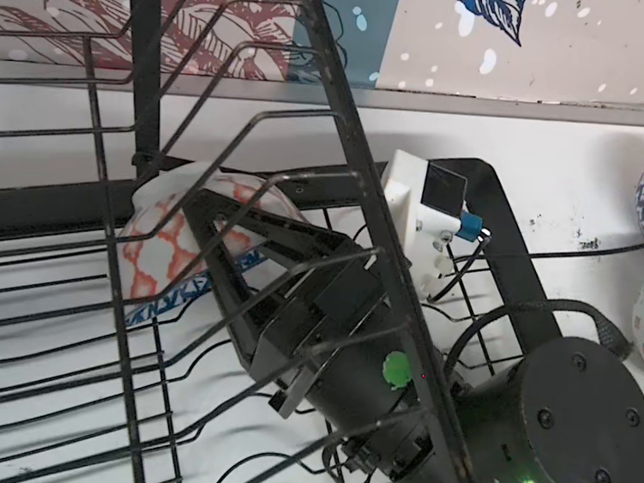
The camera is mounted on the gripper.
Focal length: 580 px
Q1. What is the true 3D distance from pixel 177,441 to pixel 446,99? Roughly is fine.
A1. 39 centimetres

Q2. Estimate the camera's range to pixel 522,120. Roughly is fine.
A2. 58 centimetres

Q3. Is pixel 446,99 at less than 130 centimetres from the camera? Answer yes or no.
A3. Yes

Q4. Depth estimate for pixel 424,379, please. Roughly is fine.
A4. 17 centimetres

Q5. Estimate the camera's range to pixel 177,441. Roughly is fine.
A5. 36 centimetres

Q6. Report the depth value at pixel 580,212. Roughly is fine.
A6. 54 centimetres

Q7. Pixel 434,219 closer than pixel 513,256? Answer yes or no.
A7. Yes

